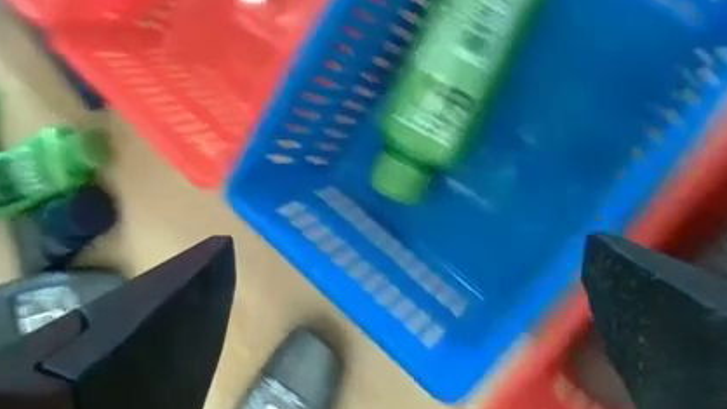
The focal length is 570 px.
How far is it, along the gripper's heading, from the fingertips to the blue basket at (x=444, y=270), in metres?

0.109 metres.

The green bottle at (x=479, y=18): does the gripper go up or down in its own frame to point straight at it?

You'd move up.

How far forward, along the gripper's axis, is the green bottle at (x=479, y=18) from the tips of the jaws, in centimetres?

About 10.5 centimetres.

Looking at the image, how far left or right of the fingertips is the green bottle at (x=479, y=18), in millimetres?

Probably 26 millimetres right.

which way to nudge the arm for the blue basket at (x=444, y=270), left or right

I'm going with right.

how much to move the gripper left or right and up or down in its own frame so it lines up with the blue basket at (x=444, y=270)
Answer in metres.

It's 0.020 metres right and 0.065 metres down.

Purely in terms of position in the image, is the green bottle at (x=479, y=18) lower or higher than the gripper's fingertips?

The green bottle at (x=479, y=18) is higher in the image.

